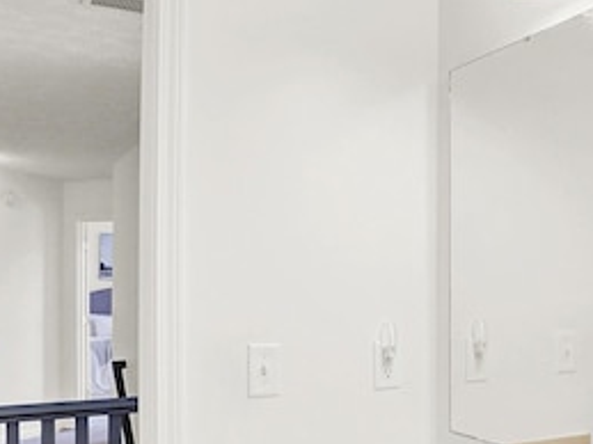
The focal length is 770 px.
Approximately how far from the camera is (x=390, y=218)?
191 cm

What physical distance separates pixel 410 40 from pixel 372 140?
28 centimetres

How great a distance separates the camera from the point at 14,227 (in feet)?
24.6

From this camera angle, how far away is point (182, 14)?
1.75 metres

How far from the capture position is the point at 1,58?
4117 millimetres

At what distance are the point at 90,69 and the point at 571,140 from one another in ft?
10.3

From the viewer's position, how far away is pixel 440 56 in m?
1.99

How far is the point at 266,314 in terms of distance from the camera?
176 centimetres

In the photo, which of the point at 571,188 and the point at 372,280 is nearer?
the point at 571,188

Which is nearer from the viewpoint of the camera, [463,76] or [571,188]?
[571,188]

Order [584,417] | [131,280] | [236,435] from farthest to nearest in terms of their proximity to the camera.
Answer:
[131,280] → [236,435] → [584,417]

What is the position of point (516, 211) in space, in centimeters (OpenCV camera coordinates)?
(50, -3, 172)

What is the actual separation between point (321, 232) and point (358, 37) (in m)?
0.48

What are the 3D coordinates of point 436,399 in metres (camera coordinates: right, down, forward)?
(0.35, 0.45, 1.90)

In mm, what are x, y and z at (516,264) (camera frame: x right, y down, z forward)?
(498, 93, 1704)

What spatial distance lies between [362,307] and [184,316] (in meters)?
0.43

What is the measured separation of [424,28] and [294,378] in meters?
0.93

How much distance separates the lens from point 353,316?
1.85m

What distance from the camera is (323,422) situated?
5.89 feet

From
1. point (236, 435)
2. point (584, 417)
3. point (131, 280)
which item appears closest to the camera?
point (584, 417)

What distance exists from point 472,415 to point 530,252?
0.42m

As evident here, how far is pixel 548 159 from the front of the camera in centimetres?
165
